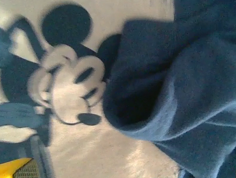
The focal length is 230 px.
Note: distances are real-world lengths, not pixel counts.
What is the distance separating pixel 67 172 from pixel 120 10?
4.71 inches

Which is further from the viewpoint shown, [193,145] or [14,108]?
[193,145]

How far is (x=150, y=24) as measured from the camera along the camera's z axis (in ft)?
0.480

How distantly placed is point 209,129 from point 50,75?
0.117m

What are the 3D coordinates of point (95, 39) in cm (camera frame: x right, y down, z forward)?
(-1.4, -3.1, 14.5)

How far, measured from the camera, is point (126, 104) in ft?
0.492

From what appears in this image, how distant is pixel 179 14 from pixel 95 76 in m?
0.069

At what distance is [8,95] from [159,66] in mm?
95

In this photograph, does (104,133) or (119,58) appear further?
(104,133)

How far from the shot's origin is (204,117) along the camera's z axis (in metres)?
0.139

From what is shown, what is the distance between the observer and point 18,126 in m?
0.151

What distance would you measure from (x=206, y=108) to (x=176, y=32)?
52 millimetres

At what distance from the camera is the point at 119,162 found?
182 millimetres

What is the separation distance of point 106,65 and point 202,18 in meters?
0.070

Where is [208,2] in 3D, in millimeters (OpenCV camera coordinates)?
(61, -58, 152)

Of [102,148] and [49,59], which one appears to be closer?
[49,59]

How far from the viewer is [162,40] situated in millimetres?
148

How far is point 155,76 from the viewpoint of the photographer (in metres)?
0.147

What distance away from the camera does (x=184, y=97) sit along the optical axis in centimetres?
14.2

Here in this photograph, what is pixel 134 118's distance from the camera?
0.151 meters

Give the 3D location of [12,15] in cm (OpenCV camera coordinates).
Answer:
(-5.8, -4.1, 13.2)
